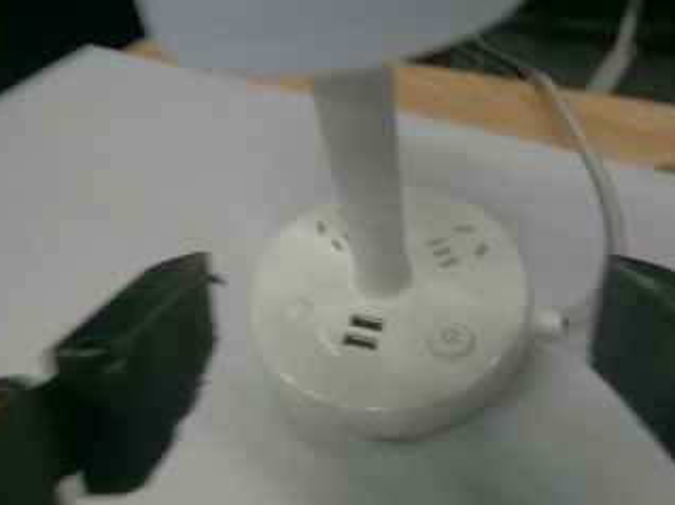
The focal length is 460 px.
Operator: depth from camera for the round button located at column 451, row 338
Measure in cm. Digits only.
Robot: 16.8
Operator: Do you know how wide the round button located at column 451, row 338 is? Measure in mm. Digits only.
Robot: 16
